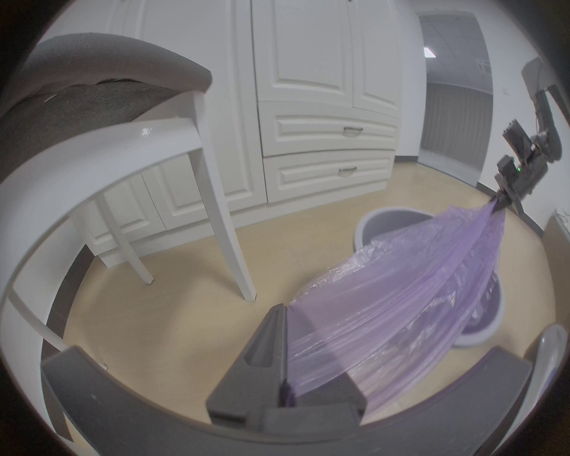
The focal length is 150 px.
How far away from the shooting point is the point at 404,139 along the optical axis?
1.426 meters

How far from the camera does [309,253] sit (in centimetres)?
48.7

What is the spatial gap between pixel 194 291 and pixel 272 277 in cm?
23.1

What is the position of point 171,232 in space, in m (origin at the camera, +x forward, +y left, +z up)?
(0.506, 0.433, -0.015)

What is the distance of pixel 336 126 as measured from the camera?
0.521 m

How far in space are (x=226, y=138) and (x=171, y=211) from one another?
0.313 metres

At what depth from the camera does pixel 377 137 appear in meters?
0.620

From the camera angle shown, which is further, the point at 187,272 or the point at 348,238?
the point at 348,238

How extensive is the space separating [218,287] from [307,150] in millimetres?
554

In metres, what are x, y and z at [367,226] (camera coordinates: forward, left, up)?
(0.203, -0.117, 0.002)

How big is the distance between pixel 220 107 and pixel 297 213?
0.504 m

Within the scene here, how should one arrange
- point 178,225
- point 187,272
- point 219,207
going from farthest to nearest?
point 178,225, point 187,272, point 219,207

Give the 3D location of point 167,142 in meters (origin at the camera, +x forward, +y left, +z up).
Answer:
(0.105, 0.104, 0.077)

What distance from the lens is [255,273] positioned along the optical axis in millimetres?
433

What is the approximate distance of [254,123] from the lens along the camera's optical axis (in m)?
0.423

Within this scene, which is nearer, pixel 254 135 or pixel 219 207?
pixel 219 207

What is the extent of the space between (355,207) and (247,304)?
24.69 inches

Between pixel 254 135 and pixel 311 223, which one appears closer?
pixel 254 135

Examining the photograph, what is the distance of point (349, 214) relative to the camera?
661mm

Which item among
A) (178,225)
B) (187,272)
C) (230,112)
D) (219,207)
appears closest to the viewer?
(219,207)

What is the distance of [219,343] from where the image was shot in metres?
0.270

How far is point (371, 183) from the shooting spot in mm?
796

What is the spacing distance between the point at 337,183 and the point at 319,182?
105 millimetres
